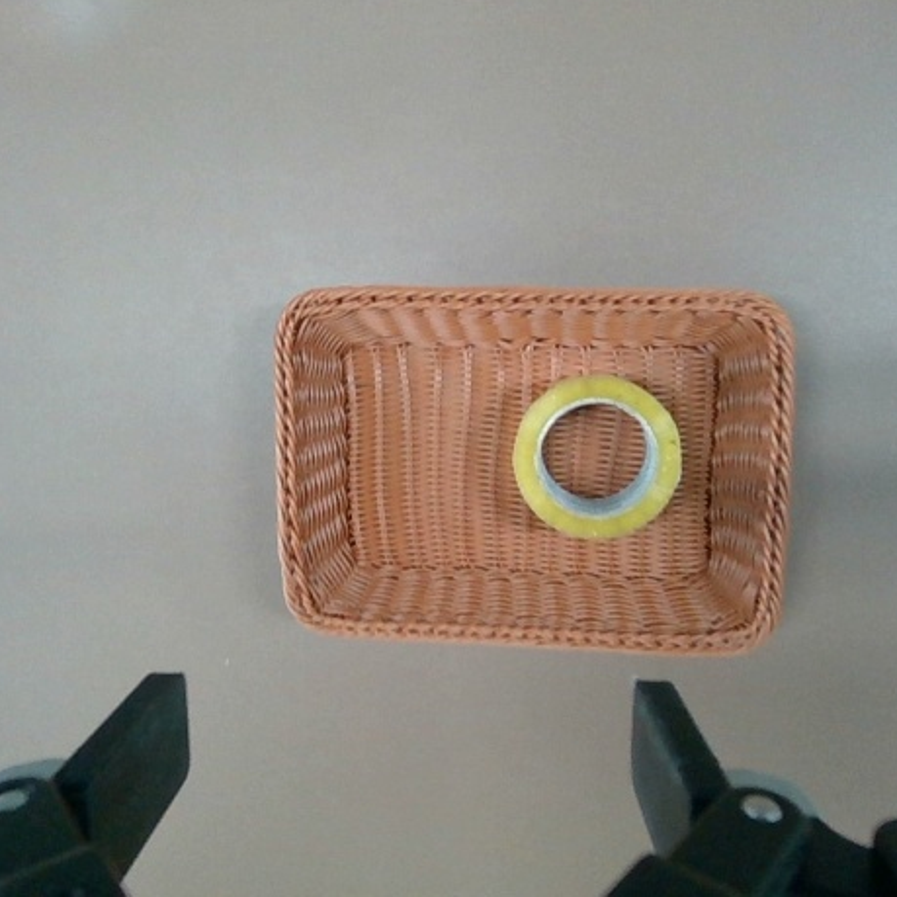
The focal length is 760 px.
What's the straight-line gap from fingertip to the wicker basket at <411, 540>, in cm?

~42.3 cm

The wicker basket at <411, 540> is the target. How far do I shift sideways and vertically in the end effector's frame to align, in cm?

left: 2.8 cm / down: 5.5 cm

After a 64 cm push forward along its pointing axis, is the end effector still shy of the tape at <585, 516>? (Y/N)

N

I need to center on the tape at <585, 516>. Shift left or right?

right

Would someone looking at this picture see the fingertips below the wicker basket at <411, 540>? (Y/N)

Y

